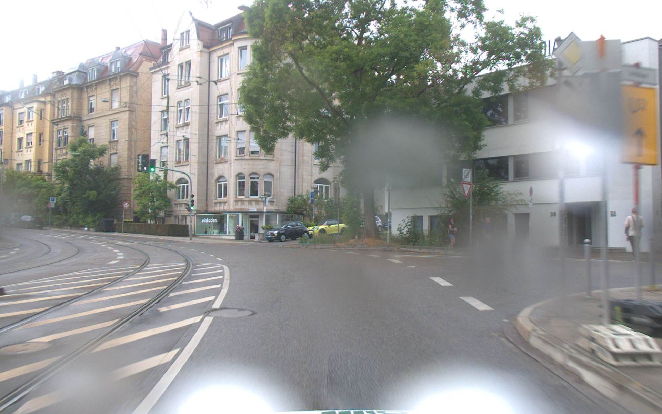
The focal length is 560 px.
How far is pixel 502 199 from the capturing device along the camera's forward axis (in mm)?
32006

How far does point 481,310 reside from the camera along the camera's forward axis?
8720 millimetres

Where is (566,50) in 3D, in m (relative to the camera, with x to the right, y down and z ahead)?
(3.04, -1.93, 7.36)

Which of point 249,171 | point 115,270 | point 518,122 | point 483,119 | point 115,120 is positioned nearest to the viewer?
point 115,270

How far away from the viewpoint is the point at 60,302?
9.87 m

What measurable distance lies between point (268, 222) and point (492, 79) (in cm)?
3282

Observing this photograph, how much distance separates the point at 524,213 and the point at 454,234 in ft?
19.6

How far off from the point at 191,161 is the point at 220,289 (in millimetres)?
44631

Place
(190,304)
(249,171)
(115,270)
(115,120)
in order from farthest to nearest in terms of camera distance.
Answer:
1. (115,120)
2. (249,171)
3. (115,270)
4. (190,304)

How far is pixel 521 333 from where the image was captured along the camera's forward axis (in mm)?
6956

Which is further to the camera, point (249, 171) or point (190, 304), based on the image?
point (249, 171)

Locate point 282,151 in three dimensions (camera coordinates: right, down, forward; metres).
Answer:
(-5.01, -4.60, 51.65)

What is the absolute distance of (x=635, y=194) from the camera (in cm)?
2702

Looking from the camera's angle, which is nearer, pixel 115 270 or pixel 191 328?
pixel 191 328

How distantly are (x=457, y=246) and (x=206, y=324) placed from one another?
19.5 metres

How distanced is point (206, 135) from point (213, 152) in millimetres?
1838

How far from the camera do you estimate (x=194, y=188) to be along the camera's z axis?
53356 millimetres

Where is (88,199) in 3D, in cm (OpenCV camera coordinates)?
(-2714, -41, 6081)

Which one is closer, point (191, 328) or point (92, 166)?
point (191, 328)

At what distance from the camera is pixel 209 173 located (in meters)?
53.8

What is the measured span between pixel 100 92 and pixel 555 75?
58.0m

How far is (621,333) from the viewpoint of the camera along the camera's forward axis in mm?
5307

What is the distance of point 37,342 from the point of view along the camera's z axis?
6.69 m
